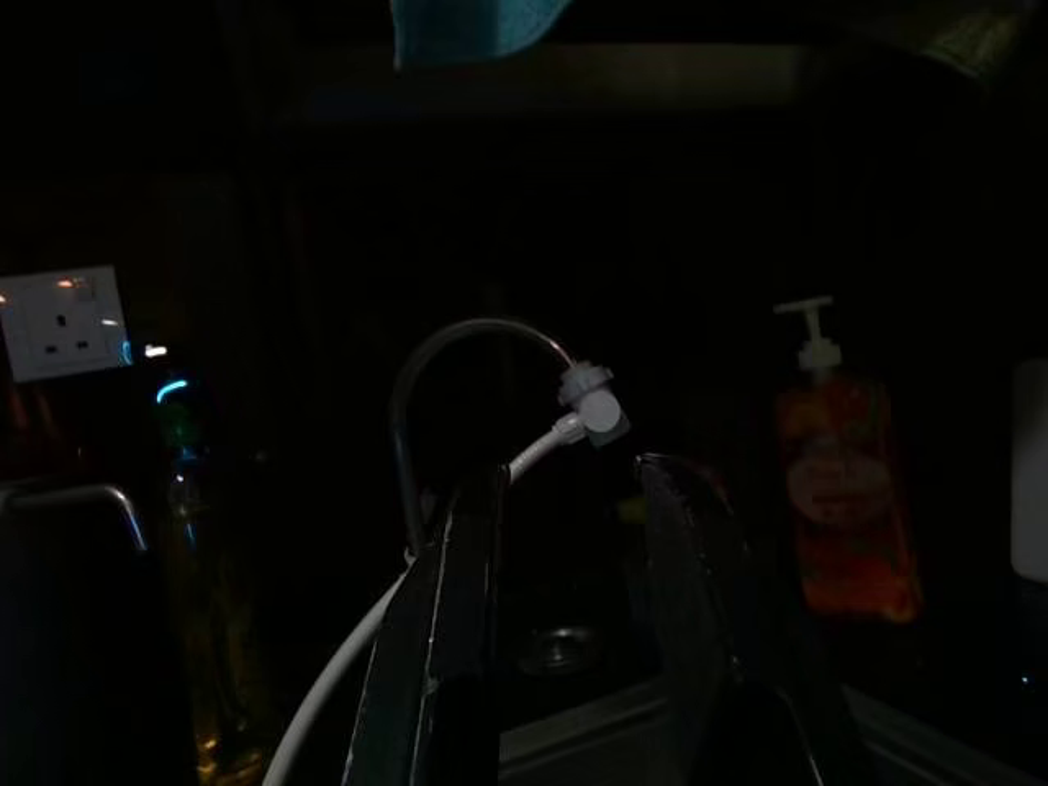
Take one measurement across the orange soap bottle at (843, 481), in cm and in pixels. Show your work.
Physical size ≈ 26.3 cm
Edges: (814, 298), (865, 614)
Apparent size = √((865 − 814)² + (614 − 298)²) = 320 px
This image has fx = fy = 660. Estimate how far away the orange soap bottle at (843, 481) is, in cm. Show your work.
Depth = focal length × physical size / apparent size = 660 × 26.3 / 320 = 54.2 cm
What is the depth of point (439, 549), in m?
0.081
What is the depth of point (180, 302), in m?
0.547
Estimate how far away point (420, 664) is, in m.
0.066
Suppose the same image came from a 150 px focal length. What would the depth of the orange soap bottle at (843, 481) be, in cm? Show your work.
Depth = focal length × physical size / apparent size = 150 × 26.3 / 320 = 12.3 cm
